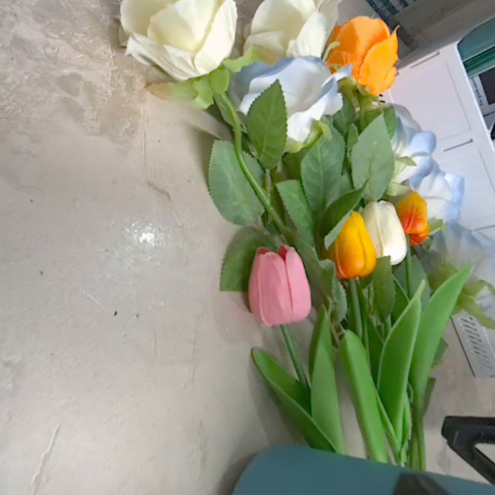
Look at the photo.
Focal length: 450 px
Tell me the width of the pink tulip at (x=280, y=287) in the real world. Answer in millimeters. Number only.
34
